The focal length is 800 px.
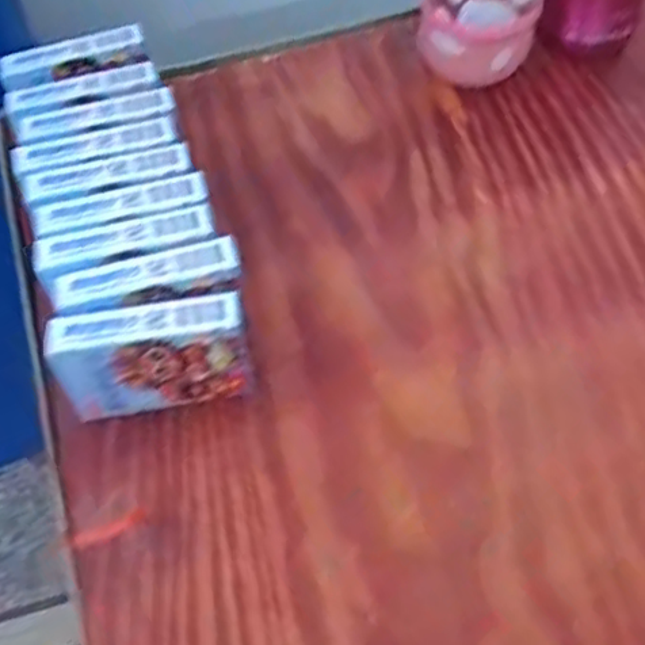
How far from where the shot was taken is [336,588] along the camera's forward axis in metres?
0.373

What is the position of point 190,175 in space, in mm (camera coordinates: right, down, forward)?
(-72, -80, 423)

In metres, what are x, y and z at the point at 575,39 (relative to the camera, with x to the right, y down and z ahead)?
(0.177, -0.199, 0.562)

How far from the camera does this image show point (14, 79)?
0.473m

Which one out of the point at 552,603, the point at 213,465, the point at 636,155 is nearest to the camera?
the point at 552,603

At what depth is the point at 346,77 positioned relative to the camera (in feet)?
1.818

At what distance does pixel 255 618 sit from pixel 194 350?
12.5 centimetres

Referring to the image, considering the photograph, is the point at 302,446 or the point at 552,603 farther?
the point at 302,446

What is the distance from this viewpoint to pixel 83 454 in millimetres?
413

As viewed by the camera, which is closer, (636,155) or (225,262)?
(225,262)

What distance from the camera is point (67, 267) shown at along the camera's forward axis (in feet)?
1.290

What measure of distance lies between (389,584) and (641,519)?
0.124 m

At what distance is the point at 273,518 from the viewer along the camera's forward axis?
0.394 meters

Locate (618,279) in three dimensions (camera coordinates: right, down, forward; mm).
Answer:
(169, -25, 468)

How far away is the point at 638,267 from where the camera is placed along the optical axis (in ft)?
1.549

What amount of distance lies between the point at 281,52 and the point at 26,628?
2.571ft

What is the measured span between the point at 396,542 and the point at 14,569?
2.633 ft

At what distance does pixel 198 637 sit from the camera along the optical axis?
0.364 m

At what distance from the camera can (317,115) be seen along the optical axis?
0.540m

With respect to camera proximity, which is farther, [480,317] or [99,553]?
[480,317]

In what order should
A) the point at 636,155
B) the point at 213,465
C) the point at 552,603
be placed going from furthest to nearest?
the point at 636,155, the point at 213,465, the point at 552,603

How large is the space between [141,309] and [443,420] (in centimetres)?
16.5

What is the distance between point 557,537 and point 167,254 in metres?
0.231
